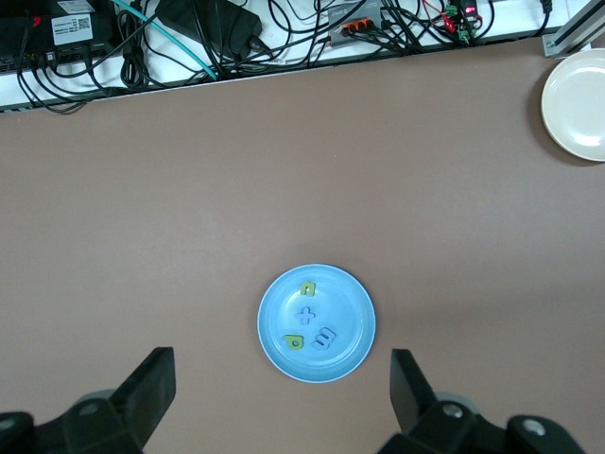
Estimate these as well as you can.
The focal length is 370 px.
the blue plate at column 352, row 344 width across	204 millimetres
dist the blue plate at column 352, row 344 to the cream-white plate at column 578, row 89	609 millimetres
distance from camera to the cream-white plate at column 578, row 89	652 millimetres
